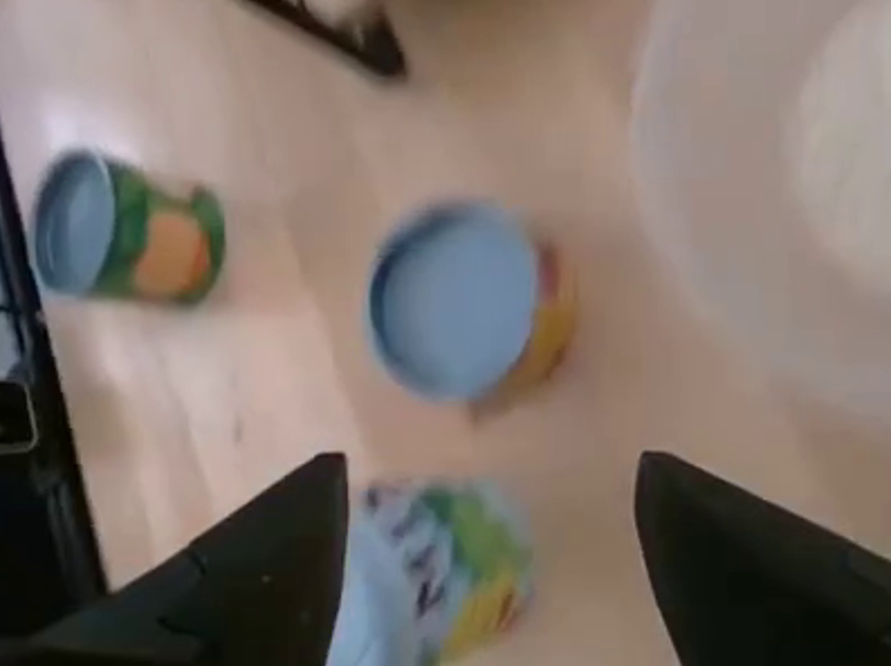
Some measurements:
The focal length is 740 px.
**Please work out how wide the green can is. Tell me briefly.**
53mm wide.

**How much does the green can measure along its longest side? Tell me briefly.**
Best guess, 83mm.

